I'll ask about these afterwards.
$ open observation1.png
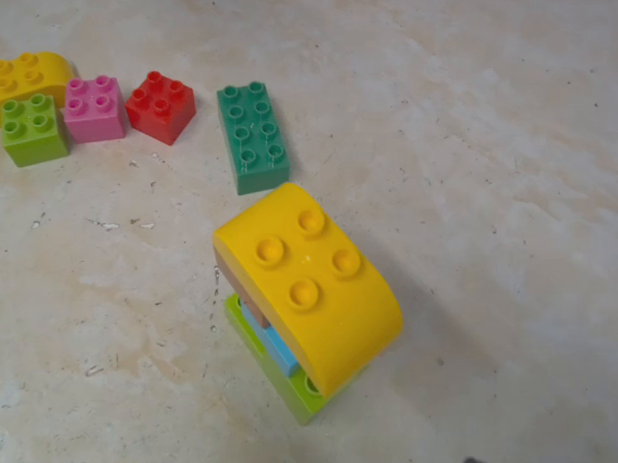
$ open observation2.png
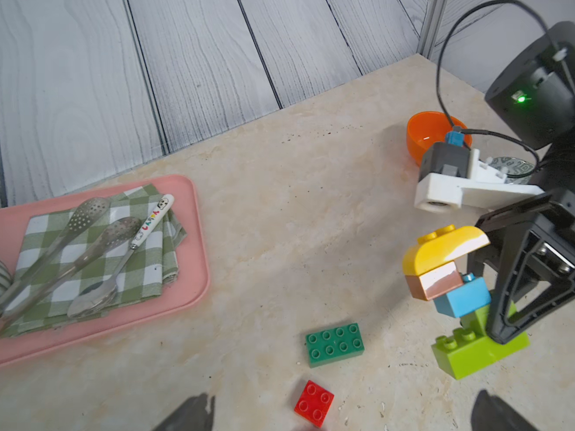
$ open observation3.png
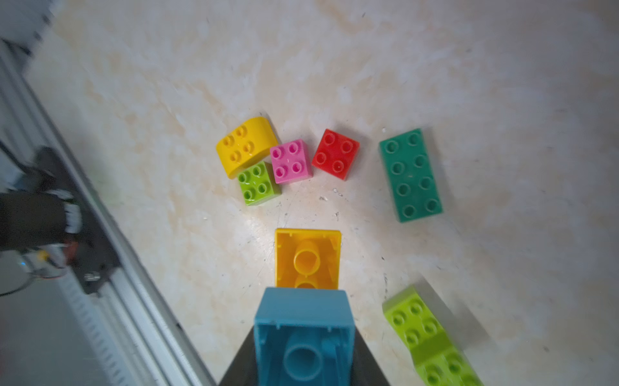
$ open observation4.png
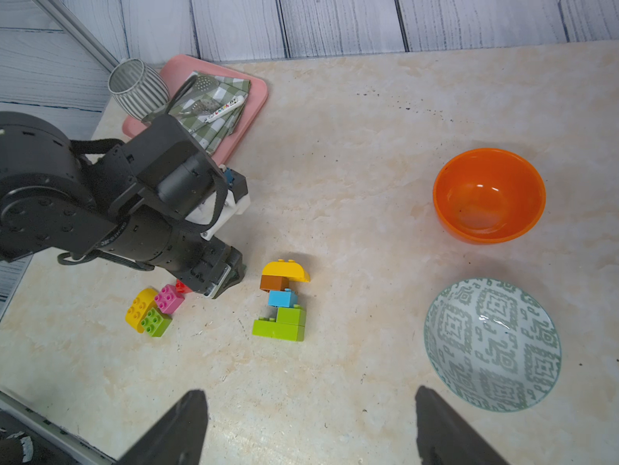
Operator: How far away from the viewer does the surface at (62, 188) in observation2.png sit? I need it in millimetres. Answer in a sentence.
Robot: The surface at (62, 188) in observation2.png sits about 491 millimeters away.
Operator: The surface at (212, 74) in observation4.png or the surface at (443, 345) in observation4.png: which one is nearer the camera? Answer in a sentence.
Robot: The surface at (443, 345) in observation4.png is nearer the lens.
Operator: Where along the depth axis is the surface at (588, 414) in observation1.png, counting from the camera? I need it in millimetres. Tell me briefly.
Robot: About 215 millimeters.
